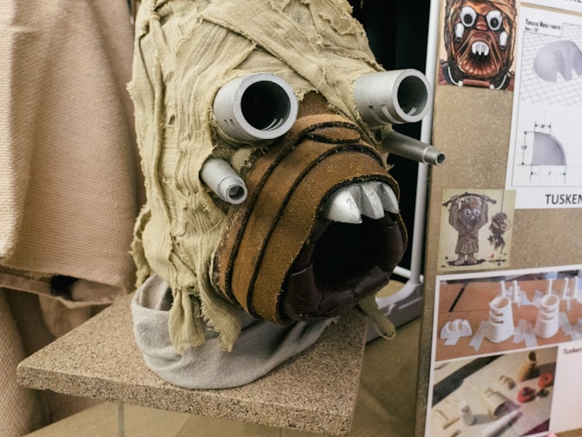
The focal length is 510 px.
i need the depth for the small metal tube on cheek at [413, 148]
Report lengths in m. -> The depth is 0.422 m.
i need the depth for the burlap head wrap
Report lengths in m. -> The depth is 0.401 m.
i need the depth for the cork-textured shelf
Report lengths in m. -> The depth is 0.423 m.
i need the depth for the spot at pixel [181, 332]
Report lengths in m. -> The depth is 0.427 m.
